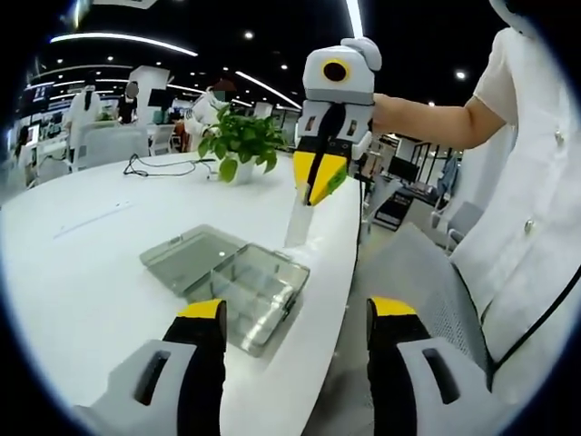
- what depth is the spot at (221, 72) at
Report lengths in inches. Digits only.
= 151.5
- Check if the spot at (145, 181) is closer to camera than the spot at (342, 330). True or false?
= False.
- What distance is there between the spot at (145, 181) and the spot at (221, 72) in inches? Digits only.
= 206.3
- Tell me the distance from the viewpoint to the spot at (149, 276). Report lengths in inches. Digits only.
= 9.0
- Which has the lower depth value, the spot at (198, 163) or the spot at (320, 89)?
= spot at (320, 89)
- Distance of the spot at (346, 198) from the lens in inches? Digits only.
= 38.3
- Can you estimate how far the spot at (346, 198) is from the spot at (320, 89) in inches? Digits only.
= 32.9
